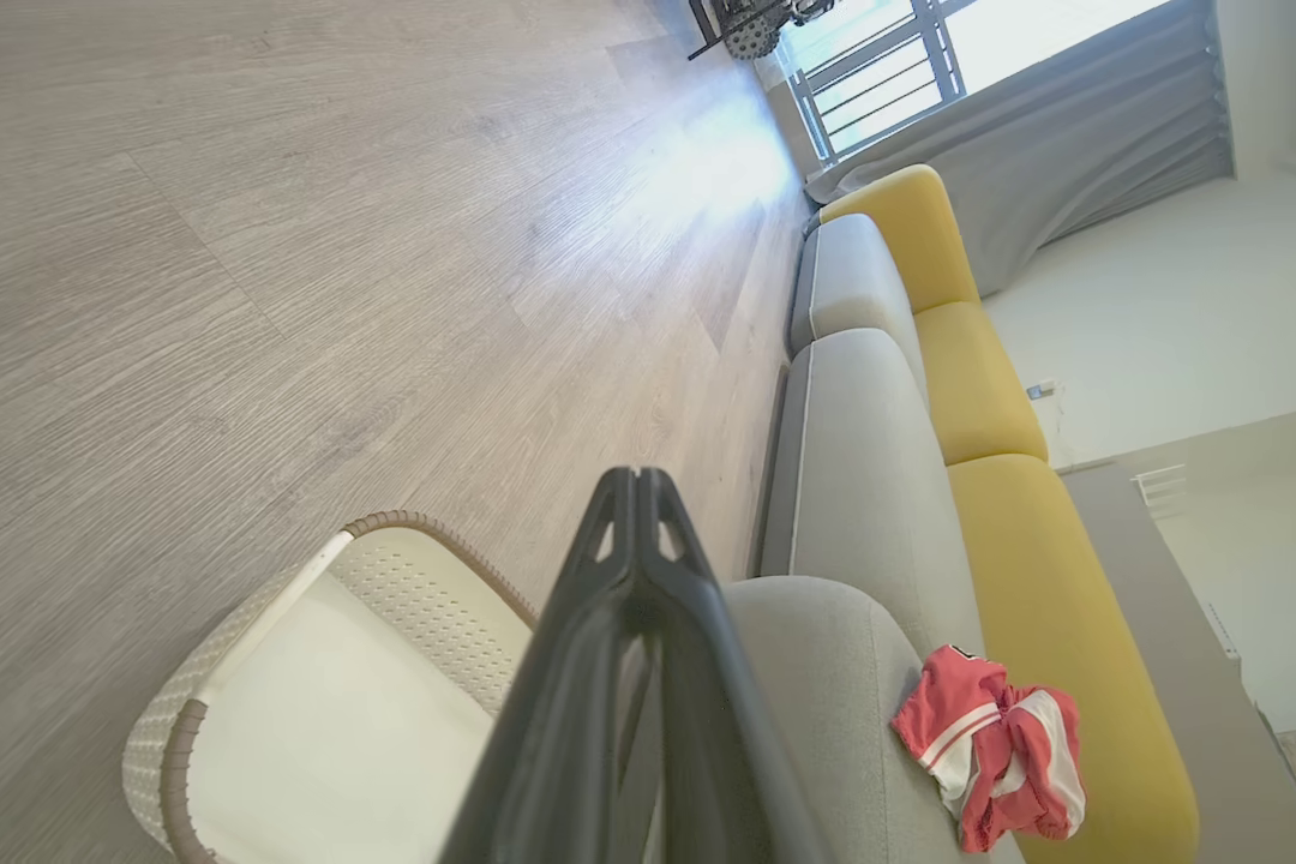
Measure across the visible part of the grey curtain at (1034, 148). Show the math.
Actual size ≈ 91.7 cm
Endpoints: (1001, 82), (1076, 231)
Size in the image = √((1076 − 1001)² + (231 − 82)²) = 167 px
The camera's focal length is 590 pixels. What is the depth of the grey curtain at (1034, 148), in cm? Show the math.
Depth = focal length × actual size / size in the image = 590 × 91.7 / 167 = 324.0 cm
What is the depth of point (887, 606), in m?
0.971
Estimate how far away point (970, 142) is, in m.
3.214
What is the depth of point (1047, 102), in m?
3.055
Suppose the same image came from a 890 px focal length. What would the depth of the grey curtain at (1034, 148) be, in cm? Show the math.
Depth = focal length × actual size / size in the image = 890 × 91.7 / 167 = 488.7 cm
